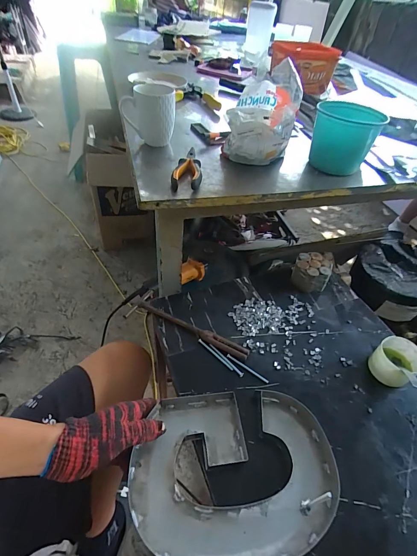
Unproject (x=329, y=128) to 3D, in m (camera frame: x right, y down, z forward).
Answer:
(0.243, -0.300, 0.612)

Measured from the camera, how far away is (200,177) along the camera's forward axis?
555mm

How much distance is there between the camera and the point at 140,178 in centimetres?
57.9

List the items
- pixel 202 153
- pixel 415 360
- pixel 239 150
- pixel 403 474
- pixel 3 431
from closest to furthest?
pixel 3 431
pixel 403 474
pixel 415 360
pixel 239 150
pixel 202 153

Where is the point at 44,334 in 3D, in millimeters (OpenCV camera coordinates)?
(-630, 218, 1173)

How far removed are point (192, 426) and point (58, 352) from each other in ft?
2.883

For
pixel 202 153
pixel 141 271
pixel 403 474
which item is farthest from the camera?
pixel 141 271

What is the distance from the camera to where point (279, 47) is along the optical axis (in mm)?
1191

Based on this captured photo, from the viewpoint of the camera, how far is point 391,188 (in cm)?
65.2

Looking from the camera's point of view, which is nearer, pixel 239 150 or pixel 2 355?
pixel 239 150

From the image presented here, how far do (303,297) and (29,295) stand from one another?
1.167 meters

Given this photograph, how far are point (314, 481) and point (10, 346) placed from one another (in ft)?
3.666

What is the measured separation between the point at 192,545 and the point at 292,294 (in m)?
0.431

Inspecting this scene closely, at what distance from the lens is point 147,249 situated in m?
1.460

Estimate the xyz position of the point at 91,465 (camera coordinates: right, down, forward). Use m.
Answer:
(-0.132, 0.212, 0.346)

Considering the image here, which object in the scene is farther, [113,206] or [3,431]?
[113,206]

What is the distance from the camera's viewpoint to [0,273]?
136.4 centimetres

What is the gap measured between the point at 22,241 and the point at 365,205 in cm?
212.6

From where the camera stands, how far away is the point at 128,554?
760 millimetres

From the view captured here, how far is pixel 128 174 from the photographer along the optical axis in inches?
45.19

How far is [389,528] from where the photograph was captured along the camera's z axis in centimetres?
37.0

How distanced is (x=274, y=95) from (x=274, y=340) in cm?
46.9

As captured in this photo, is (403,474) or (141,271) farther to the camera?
(141,271)
